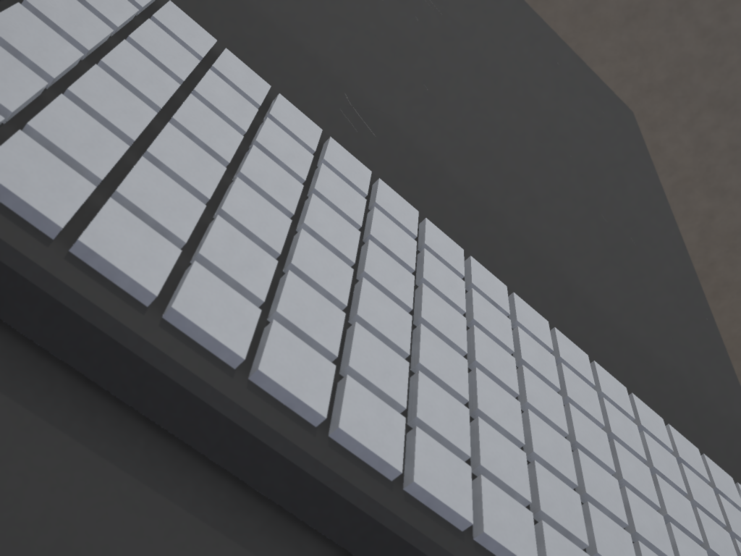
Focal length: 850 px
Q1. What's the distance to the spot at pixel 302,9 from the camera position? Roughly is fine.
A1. 37 cm

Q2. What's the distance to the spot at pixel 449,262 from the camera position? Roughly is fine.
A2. 25 cm

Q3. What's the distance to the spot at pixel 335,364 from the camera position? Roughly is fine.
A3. 18 cm

